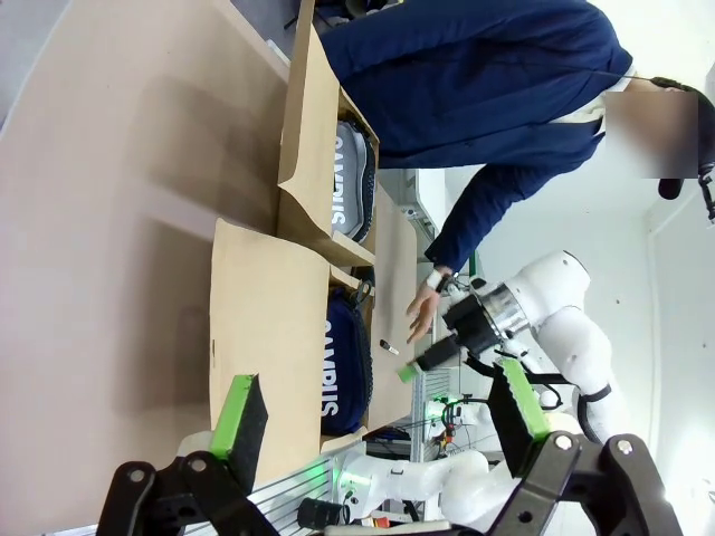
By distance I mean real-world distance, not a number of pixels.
<question>Pixel (18,389) and pixel (608,239): distance? A rough figure will do.</question>
<answer>The distance is about 427 centimeters.</answer>
<question>Estimate how far from the lens pixel (174,360) is. A rough figure will do.</question>
<answer>37 centimeters from the camera.</answer>
<question>What distance separates pixel (18,389) from the camera? A rough figure will do.</question>
<answer>The camera is 21 centimeters from pixel (18,389).</answer>
